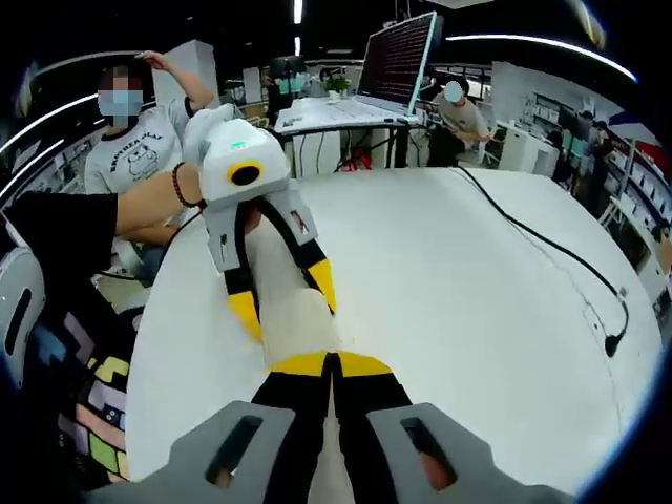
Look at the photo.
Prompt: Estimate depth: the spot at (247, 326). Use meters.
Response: Roughly 0.16 m from the viewpoint.

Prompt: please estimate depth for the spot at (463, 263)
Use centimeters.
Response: The camera is 23 cm from the spot at (463, 263).

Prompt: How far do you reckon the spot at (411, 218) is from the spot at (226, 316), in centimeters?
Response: About 27 cm, straight-line.

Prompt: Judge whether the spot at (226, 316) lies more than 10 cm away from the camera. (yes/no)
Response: yes

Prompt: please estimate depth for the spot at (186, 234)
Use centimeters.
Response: 30 cm.

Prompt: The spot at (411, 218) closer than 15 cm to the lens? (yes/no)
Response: no

